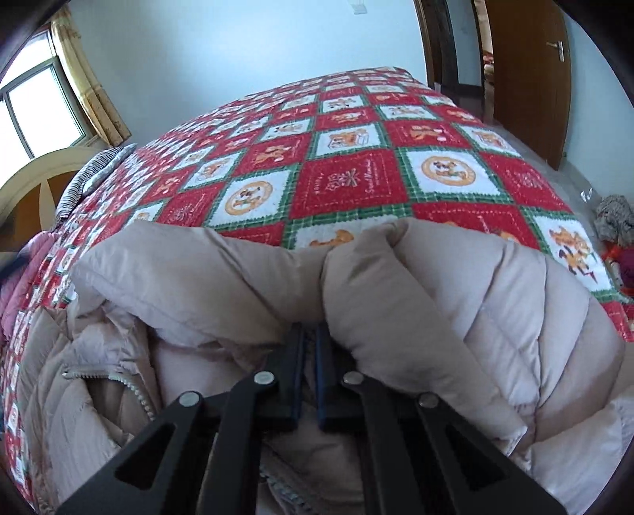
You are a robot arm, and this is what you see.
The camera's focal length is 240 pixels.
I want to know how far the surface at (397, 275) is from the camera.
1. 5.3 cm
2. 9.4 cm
2
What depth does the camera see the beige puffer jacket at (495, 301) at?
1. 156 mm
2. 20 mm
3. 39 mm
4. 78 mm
4
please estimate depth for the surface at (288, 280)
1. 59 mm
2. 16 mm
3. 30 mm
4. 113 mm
4
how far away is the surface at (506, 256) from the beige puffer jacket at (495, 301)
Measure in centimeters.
2.3 cm
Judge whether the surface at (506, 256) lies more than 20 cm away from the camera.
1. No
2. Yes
1
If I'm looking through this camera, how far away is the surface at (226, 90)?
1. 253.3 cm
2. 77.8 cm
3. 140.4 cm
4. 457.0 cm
3
